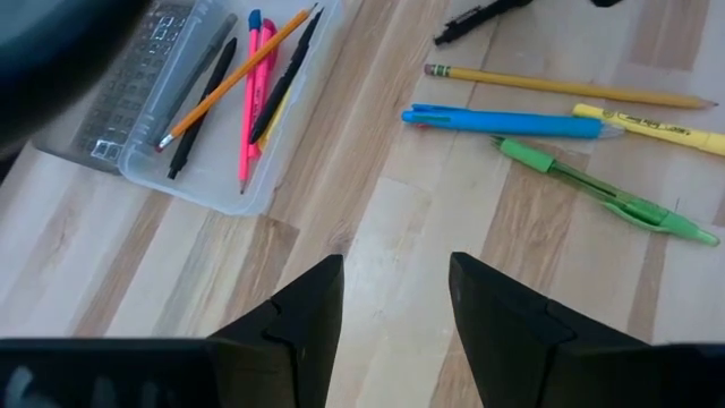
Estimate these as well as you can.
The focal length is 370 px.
**Of the green pen at pixel [638, 210] and the blue pen at pixel [428, 115], how many sit further left in the photo than the blue pen at pixel [428, 115]: none or one?**
None

**If a crop box centered on the blue pen at pixel [428, 115] were slid until it was centered on the green pen at pixel [638, 210], would it slide left or right?**
Right

